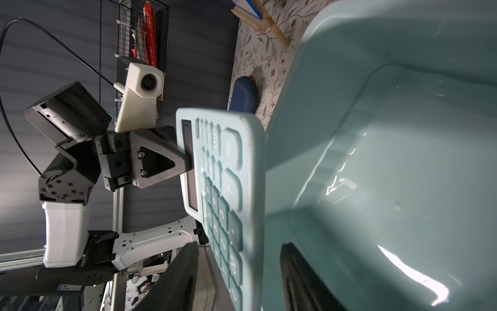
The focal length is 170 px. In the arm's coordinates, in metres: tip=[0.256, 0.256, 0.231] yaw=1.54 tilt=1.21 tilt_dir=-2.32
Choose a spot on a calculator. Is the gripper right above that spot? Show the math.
Calculator: at (228, 183)
Where the gripper would land: (421, 221)
Offset right in the picture: about 0.005 m (as if seen from straight overhead; perspective puts the point's pixel left of the landing spot)
Offset up in the picture: about 0.034 m
Picture right, in the arm's axes = (cos(yaw), sin(yaw)) = (cos(1.54), sin(1.54)) = (0.031, 1.000)
Picture up, in the arm's axes = (-sin(yaw), cos(yaw)) = (-1.000, 0.031)
Move = offset right * picture right + offset up * picture up = 0.005 * (0.031, 1.000) + 0.034 * (-1.000, 0.031) = (-0.034, 0.006) m
Target = tip + move = (0.256, 0.256) + (-0.034, 0.006) = (0.222, 0.262) m
Distance to move = sqrt((-0.034)^2 + 0.006^2) = 0.035 m
Lined up (within 0.02 m)? 0.035 >= 0.02, so no
